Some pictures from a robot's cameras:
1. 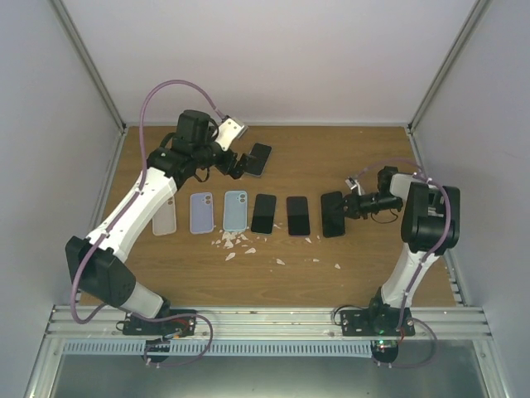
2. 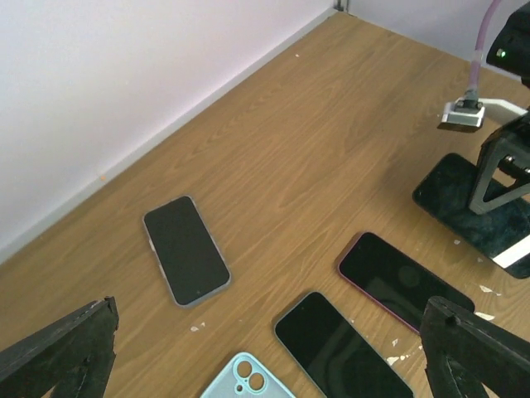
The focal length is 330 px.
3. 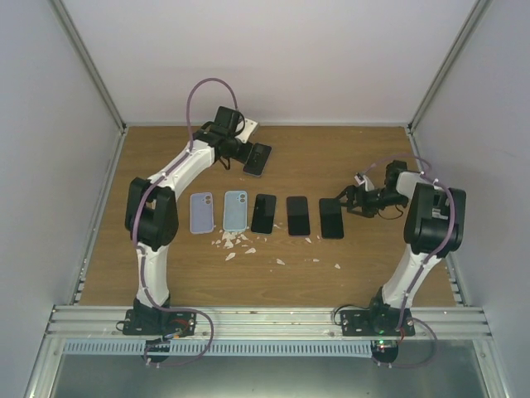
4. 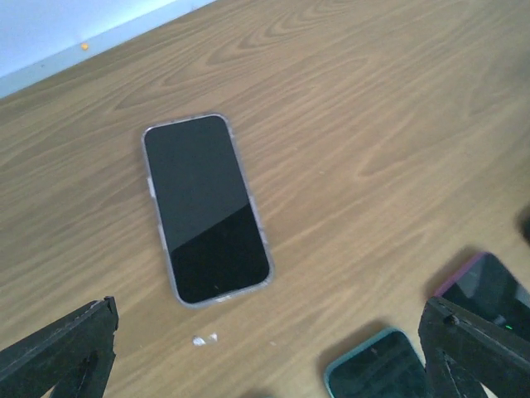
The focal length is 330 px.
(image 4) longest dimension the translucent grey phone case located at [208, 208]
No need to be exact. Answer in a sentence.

Measured along its longest side, the translucent grey phone case located at [208, 208] is about 15 cm.

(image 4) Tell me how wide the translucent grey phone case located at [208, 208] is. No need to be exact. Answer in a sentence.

The translucent grey phone case located at [208, 208] is roughly 7 cm across.

